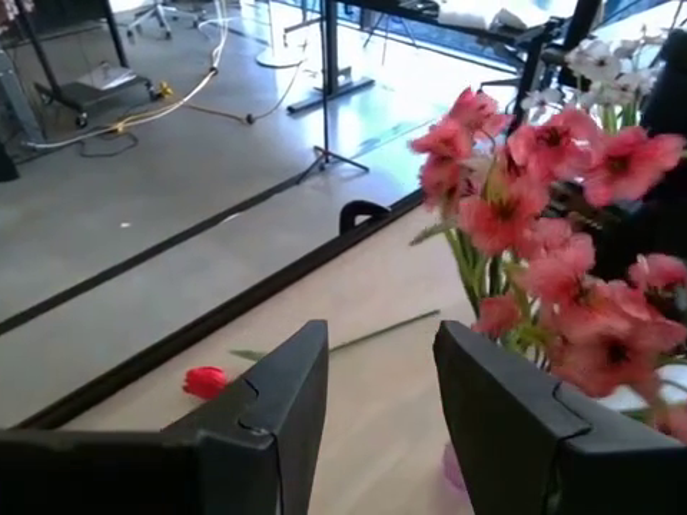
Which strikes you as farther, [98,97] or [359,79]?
[359,79]

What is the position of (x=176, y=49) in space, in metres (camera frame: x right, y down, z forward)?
(-1.370, -1.708, 3.750)

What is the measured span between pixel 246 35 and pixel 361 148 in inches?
84.83

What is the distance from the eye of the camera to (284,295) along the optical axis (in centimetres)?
64.1

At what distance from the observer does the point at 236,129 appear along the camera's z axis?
2.783 meters

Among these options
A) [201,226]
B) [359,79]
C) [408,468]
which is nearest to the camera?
[408,468]

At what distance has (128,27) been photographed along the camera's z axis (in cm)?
401.5

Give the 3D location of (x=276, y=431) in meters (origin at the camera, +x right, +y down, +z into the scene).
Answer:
(-0.009, 0.023, 0.060)

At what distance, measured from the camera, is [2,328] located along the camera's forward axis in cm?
158.9

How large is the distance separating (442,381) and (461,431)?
12 millimetres

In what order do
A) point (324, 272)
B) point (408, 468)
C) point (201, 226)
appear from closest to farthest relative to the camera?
point (408, 468) < point (324, 272) < point (201, 226)

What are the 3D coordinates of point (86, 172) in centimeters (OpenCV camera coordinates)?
(-136.5, -45.2, 240.2)

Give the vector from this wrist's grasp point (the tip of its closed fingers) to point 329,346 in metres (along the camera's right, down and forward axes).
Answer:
(-0.024, 0.091, 0.466)

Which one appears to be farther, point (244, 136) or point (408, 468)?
point (244, 136)

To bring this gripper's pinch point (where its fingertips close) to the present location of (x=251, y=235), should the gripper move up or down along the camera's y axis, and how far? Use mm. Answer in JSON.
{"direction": "up", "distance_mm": 118}

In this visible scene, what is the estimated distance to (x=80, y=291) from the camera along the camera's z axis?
173.7 cm

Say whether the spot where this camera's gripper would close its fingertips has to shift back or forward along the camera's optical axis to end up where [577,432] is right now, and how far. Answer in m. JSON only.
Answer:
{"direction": "back", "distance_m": 0.050}

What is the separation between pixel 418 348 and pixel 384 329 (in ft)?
0.165

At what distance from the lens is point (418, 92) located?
3.224 m

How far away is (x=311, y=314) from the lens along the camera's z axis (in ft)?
2.021

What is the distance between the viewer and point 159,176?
7.812ft

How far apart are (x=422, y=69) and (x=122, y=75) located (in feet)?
7.048

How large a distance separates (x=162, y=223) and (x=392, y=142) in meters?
1.368

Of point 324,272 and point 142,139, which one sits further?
point 142,139

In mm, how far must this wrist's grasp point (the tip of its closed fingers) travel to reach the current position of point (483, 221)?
135

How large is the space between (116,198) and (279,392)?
2444 millimetres

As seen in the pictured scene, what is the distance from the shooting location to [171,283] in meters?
1.793
